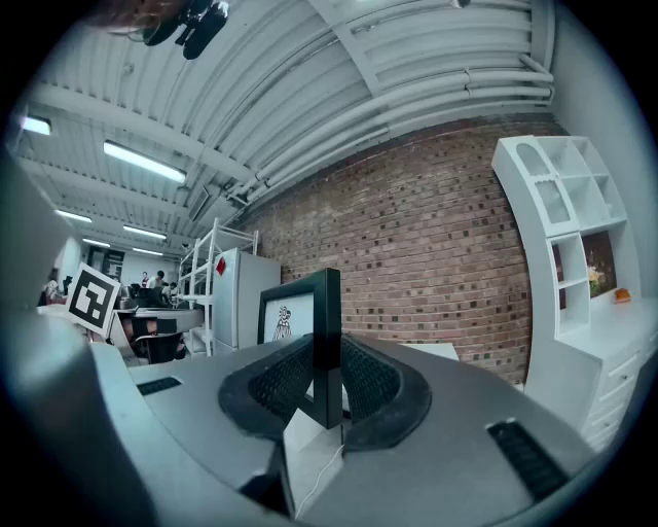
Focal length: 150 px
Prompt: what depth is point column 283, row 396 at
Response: 68 mm

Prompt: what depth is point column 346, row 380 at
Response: 92 mm

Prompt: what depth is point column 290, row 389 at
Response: 76 mm

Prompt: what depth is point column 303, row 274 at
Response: 1546 mm

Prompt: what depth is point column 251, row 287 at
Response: 1299 mm

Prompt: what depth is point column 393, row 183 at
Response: 1169 mm

